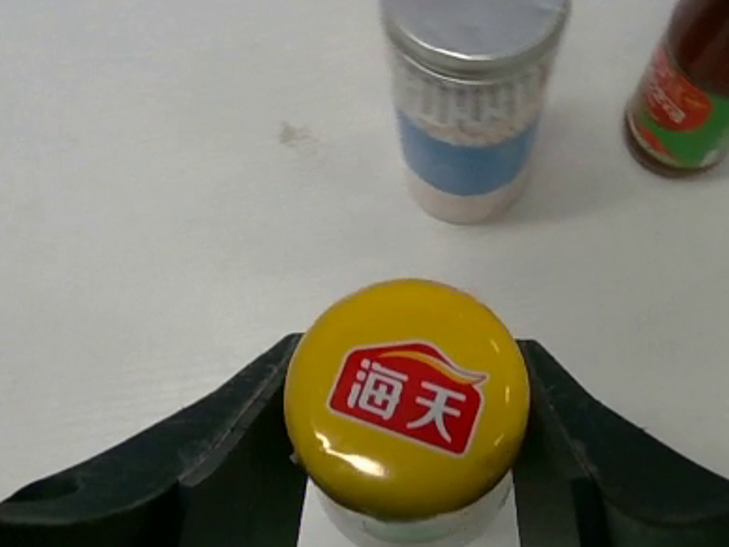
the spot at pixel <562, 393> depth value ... 10.8 centimetres
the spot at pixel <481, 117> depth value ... 24.3 centimetres
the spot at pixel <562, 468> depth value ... 8.1 centimetres
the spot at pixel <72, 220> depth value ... 37.4 centimetres
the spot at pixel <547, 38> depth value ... 21.1 centimetres
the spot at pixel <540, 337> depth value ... 33.1 centimetres
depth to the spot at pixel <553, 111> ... 35.9 centimetres
